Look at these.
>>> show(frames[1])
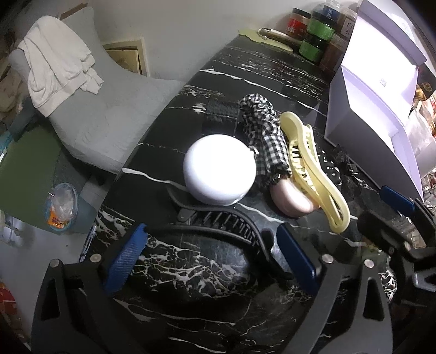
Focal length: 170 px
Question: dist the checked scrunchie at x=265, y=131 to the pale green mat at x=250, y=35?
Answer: roughly 44.1 centimeters

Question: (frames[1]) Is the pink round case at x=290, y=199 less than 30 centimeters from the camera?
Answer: yep

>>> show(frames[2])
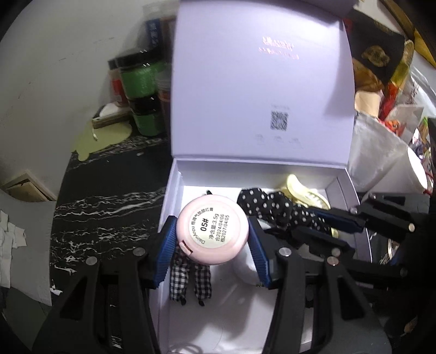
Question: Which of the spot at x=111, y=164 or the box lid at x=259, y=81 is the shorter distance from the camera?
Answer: the box lid at x=259, y=81

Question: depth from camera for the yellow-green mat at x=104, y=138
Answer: roughly 29.0 centimeters

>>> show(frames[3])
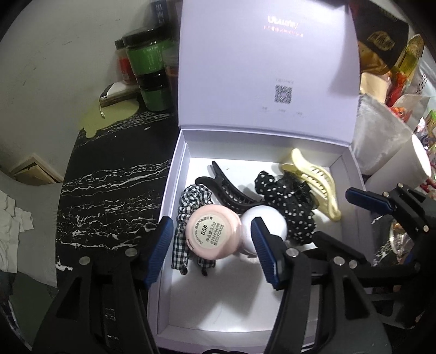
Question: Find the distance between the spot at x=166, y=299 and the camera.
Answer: roughly 13.1 centimeters

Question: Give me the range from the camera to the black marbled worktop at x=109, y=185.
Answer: roughly 21.6 centimeters

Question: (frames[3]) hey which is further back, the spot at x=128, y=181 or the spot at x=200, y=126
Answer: the spot at x=128, y=181

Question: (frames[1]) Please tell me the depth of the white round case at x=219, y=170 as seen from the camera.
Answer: roughly 10.3 centimeters

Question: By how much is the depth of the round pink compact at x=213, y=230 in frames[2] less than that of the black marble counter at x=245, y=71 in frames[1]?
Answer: 13.0 centimeters

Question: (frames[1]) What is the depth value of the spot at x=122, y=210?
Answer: roughly 12.0 centimeters

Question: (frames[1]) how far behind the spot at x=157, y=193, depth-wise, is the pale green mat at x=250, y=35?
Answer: roughly 22.4 centimeters

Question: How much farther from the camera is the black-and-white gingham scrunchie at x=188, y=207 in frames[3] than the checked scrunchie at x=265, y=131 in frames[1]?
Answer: 3.7 centimeters

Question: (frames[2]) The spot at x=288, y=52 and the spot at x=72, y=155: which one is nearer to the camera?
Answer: the spot at x=288, y=52

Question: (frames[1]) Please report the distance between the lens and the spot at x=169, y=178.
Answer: roughly 13.7 centimeters

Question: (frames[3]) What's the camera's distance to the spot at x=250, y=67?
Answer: roughly 14.3 centimeters

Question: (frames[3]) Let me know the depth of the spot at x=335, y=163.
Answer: roughly 19.9 centimeters

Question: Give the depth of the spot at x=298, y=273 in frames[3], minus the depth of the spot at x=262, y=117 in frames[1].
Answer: -7.6 centimeters

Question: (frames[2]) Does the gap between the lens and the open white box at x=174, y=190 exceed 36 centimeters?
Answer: nope

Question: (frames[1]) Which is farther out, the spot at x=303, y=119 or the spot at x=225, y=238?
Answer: the spot at x=303, y=119

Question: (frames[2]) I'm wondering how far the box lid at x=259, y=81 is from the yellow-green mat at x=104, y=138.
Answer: roughly 31.0 centimeters

